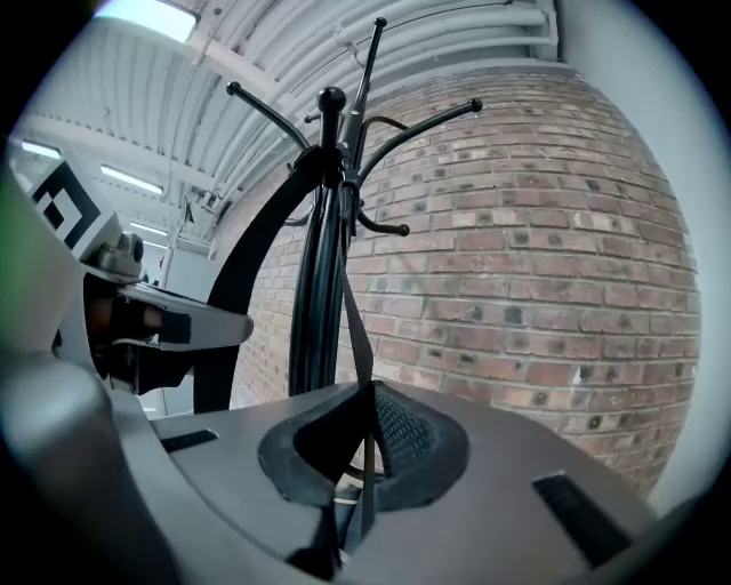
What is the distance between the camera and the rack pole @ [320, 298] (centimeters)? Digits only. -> 17.9
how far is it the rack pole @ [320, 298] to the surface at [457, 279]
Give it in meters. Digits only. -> 0.335
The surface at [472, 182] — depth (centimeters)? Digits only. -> 39.0
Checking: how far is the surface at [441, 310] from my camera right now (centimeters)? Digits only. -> 39.3
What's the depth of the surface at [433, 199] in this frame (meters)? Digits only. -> 0.446
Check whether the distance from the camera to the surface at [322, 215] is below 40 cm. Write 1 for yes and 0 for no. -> 1
